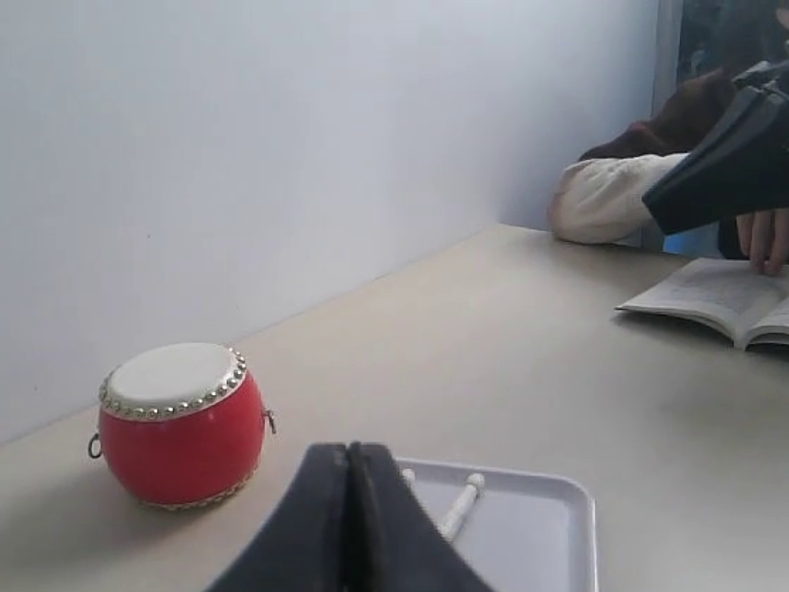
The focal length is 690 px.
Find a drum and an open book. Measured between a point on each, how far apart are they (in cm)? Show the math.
Drum: pixel (179, 421), depth ≈ 53.4 cm
Open book: pixel (731, 298), depth ≈ 77.3 cm
Difference in the image plane ≈ 55.9 cm
Depth difference = 77.3 − 53.4 = 23.9 cm
Total distance = √(difference in the image plane² + depth difference²) = √(55.9² + 23.9²) = 60.8 cm
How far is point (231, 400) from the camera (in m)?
0.561
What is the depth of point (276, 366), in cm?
80.2
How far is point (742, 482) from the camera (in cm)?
54.2
